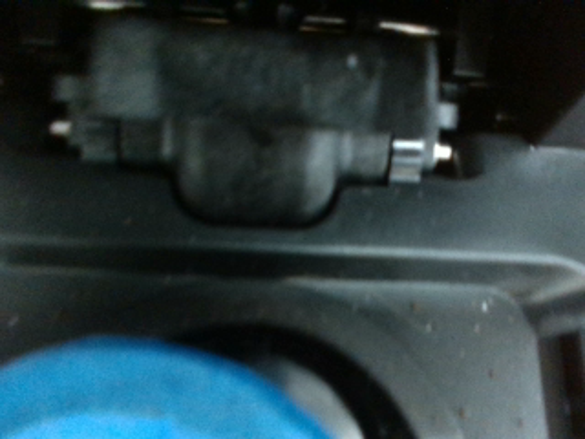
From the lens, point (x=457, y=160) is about 0.086 m away.
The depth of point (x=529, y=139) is 0.086 m.
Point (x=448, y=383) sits 0.081 m from the camera.
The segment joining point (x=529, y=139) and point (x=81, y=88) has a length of 0.064 m.
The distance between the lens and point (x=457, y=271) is 0.082 m.
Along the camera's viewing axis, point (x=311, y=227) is 0.077 m out.
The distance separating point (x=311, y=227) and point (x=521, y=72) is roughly 0.042 m.
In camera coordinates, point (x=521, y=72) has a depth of 0.088 m.
